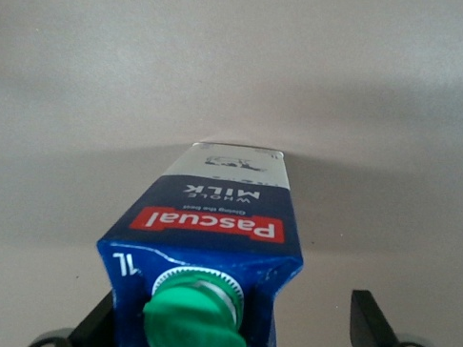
Say the move that gets the fingers lined up with the milk at (214,222). I need it in cm. Answer: 1.0 centimetres to the left, then 4.3 centimetres up
Estimate the camera's range to the milk at (214,222). I need it in cm. Answer: 14.7 centimetres
